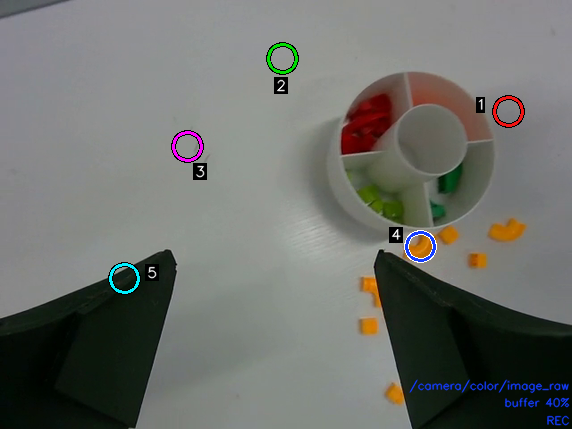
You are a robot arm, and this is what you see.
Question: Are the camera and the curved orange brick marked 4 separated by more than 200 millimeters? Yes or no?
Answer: yes

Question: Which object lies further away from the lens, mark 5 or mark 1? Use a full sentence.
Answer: In terms of distance to the camera, between mark 5 and mark 1 the larger belongs to mark 1.

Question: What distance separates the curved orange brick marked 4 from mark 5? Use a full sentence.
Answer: A straight line from the curved orange brick marked 4 to mark 5 would be 350 millimeters long.

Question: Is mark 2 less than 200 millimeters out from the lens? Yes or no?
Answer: no

